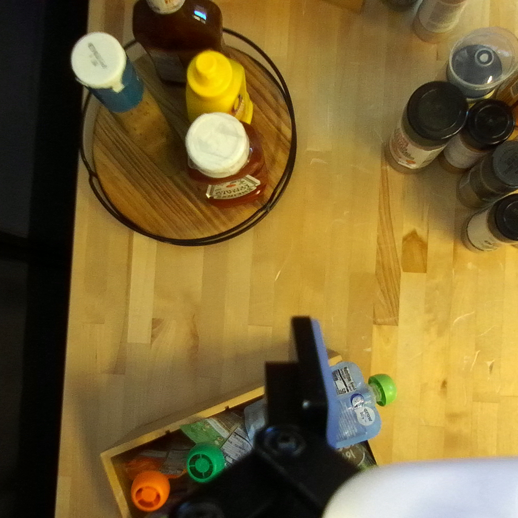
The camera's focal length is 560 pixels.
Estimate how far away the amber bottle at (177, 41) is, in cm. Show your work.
Real span ~ 8.1 cm
Endpoints: (137, 41), (222, 41)
Span in pixels = 222 - 137 = 85 px
Distance from the camera = focal length * real span / span in pixels = 560 * 8.1 / 85 = 53.4 cm
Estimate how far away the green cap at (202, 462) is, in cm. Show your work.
Real span ~ 3.3 cm
Endpoints: (189, 474), (220, 449)
Span in pixels = sqrt((220 - 189)**2 + (474 - 449)**2) = 40 px
Distance from the camera = focal length * real span / span in pixels = 560 * 3.3 / 40 = 46.2 cm
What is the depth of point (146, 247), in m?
0.66
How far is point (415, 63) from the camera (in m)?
0.63
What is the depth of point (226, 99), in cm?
50.7
